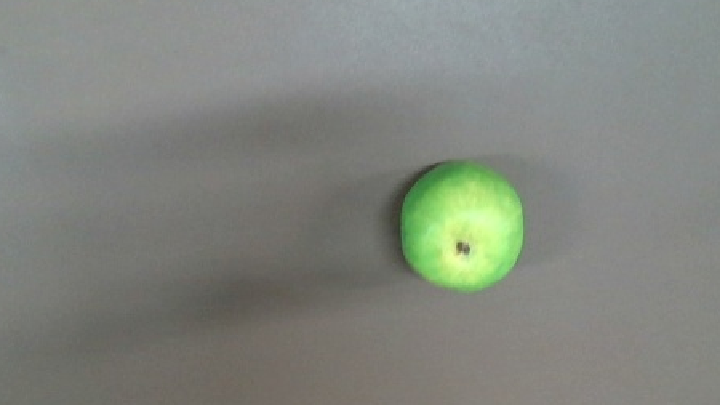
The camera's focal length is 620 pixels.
grip width for the apple at (464, 226)	3.0 inches
the apple at (464, 226) depth estimate	14.5 inches
